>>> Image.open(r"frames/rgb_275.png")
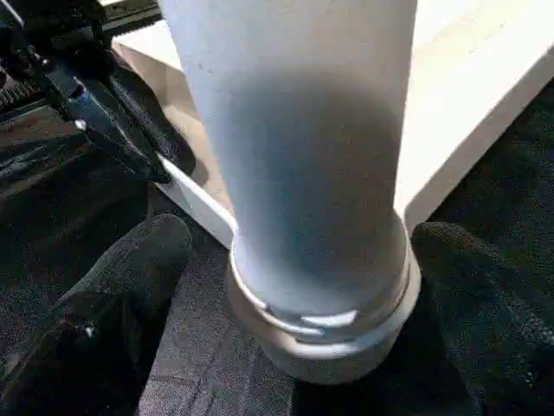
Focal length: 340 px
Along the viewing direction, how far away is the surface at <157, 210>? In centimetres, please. 22.6
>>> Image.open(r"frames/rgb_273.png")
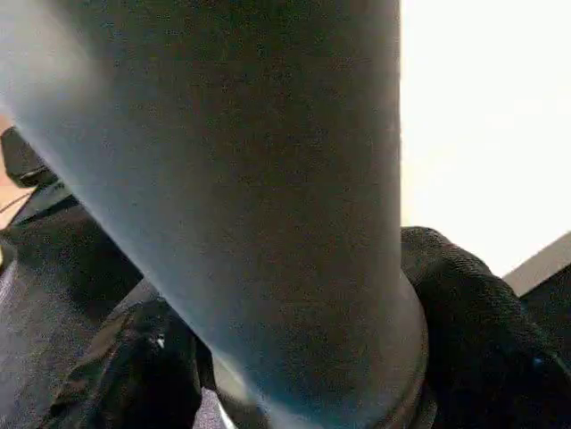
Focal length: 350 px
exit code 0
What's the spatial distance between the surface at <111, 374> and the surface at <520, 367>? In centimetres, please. 7.3
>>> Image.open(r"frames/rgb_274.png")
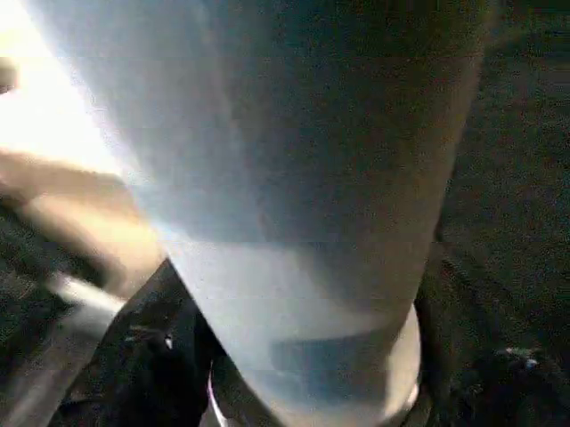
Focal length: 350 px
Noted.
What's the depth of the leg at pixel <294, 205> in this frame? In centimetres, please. 4.5
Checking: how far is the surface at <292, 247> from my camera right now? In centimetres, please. 5.0
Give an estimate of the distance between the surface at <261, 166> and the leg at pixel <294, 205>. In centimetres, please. 0.7
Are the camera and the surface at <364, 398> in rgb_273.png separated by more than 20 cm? No.
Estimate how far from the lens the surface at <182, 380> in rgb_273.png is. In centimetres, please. 7.5
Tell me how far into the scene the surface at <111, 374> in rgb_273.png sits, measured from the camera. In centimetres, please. 6.4
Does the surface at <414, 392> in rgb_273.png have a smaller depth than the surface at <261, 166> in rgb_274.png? No.
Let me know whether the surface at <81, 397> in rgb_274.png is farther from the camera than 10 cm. No.
